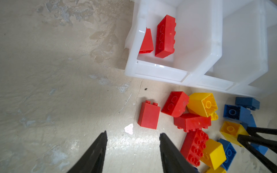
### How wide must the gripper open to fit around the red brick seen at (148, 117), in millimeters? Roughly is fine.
~35 millimeters

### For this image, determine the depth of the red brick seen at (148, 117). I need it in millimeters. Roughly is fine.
~169 millimeters

